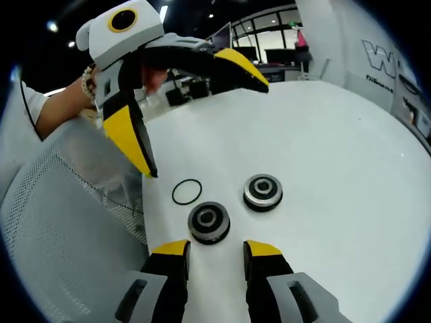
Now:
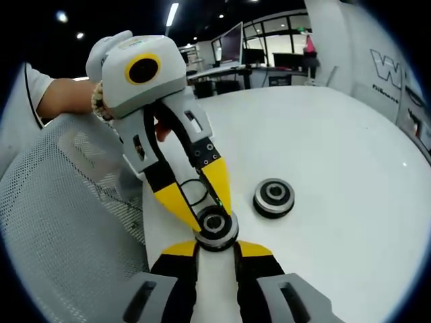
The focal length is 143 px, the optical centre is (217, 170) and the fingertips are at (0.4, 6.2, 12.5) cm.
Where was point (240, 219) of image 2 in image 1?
[230, 213]
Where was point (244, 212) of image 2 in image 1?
[235, 206]
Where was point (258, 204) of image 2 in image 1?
[247, 199]
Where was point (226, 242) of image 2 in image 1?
[220, 235]
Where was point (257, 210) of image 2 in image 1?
[247, 204]
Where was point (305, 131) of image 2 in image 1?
[296, 126]
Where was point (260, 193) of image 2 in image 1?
[249, 188]
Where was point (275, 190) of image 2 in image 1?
[263, 185]
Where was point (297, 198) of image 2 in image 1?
[286, 191]
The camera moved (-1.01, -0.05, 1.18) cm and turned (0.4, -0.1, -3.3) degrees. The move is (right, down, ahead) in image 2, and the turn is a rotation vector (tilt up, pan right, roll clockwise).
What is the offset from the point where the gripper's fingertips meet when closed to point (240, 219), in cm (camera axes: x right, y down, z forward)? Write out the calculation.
Same point in image 1: (230, 213)
Lens distortion: small
Corrected for the turn = (230, 213) rotated by (-0.4, 0.1, 3.3) degrees = (228, 215)
Shift in x = 228 - 240 = -12 px
Pixels from centre = 228 - 217 = 11 px
Depth = (focal length × move right - pixels from centre × move ahead) / shift = (143 × (-1.01) - 11 × 1.18) / (-12) = (-144.43 - 12.98) / (-12) = -157.41 / (-12) = 13.1 cm
Right of the camera = (x - centre x) × depth / focal length = (240 - 217) × 13.1 / 143 = 2.1 cm
Down from the camera = (y - centre y) × depth / focal length = (219 - 170) × 13.1 / 143 = 4.5 cm
From the fingertips = (right, down, depth) - fingertips = (2.1, 4.5, 13.1) - (0.4, 6.2, 12.5) = (1.7, -1.7, 0.6) cm
Between the fingers? maybe
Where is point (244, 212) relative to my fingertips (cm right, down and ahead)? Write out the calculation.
Same point in image 1: (235, 206)
Lens distortion: small
Corrected for the turn = (235, 206) rotated by (-0.4, 0.1, 3.3) degrees = (233, 208)
Shift in x = 233 - 244 = -11 px
Pixels from centre = 233 - 217 = 16 px
Depth = (focal length × move right - pixels from centre × move ahead) / shift = (143 × (-1.01) - 16 × 1.18) / (-11) = (-144.43 - 18.88) / (-11) = -163.31 / (-11) = 14.8 cm
Right of the camera ≈ 3.0 cm
Down from the camera ≈ 4.5 cm
From the fingertips = (right, down, depth) - fingertips = (3.0, 4.5, 14.8) - (0.4, 6.2, 12.5) = (2.6, -1.7, 2.3) cm
Between the fingers? no
